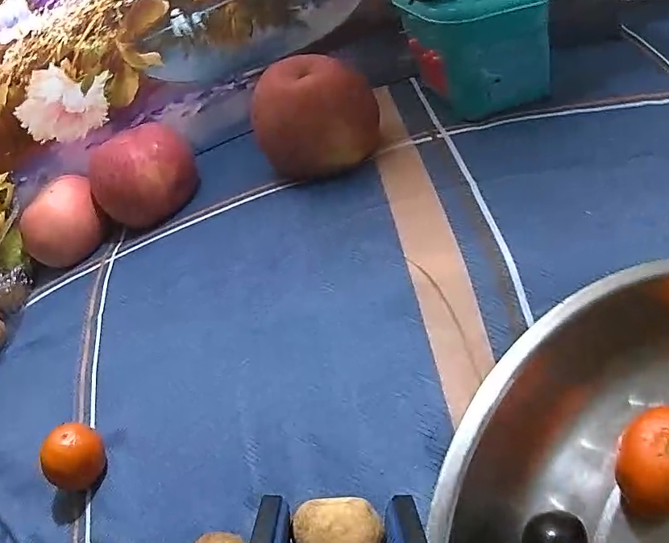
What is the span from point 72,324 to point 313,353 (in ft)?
0.626

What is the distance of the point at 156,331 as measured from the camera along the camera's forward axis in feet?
0.901

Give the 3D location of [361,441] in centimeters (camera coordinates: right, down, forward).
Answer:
(1.1, 7.0, 19.5)

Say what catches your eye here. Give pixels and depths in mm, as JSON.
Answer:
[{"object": "brown kiwi", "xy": [338, 540], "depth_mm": 103}, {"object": "teal box", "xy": [475, 44], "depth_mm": 263}, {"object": "steel bowl", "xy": [504, 379], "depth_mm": 163}]

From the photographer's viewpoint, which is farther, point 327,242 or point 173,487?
point 327,242

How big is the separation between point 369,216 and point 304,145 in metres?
0.059

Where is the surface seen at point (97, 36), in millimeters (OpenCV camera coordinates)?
(-172, -187, 313)

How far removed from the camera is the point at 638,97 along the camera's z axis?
28.2 centimetres

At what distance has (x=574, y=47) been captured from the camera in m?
0.339

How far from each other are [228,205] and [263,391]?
0.146m

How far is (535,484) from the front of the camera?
0.162m

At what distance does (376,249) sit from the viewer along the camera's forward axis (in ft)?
0.835

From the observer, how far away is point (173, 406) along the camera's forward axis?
0.239 meters

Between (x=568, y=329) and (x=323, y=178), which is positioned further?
(x=323, y=178)

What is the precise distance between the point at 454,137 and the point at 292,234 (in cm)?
11.7

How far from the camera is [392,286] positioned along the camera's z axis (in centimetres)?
23.6

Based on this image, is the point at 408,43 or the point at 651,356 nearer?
the point at 651,356

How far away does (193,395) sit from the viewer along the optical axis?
0.783 feet
